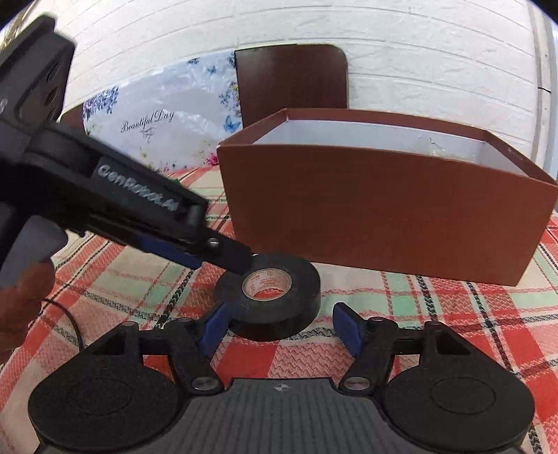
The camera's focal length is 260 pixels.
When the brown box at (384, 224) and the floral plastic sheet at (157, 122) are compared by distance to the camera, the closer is the brown box.
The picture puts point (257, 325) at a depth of 150 millimeters.
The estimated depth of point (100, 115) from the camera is 489 millimeters.
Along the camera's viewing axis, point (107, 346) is 68 millimeters out.
